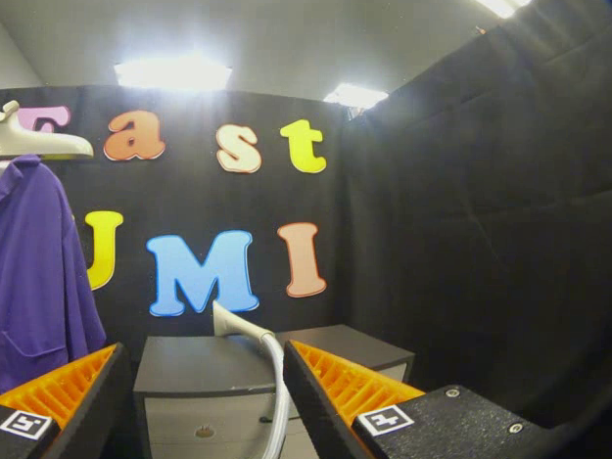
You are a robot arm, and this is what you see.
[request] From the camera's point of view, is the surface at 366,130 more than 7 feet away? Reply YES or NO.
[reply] NO
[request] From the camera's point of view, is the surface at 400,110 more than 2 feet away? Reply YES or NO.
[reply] YES
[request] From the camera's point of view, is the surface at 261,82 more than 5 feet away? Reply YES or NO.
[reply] YES
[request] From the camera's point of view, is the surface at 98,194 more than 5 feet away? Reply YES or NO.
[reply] NO
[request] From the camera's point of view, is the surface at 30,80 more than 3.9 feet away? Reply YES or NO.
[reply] YES
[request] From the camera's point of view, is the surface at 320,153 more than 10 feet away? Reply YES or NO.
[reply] NO
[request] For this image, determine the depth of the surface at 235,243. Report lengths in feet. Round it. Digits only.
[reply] 3
